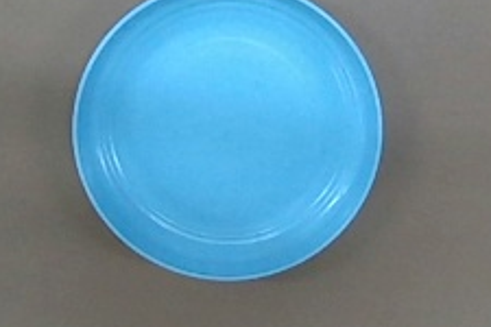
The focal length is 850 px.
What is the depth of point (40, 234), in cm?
57.5
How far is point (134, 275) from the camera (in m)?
0.58
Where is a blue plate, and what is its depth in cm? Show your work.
Pixel: (228, 105)
Opposite edges: (73, 130), (380, 130)
Span in pixels = 380 − 73 = 307 px
Physical span ≈ 19.7 cm
Distance = focal length × physical span ÷ span in pixels = 850 × 19.7 ÷ 307 = 54.5 cm
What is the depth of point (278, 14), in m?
0.55
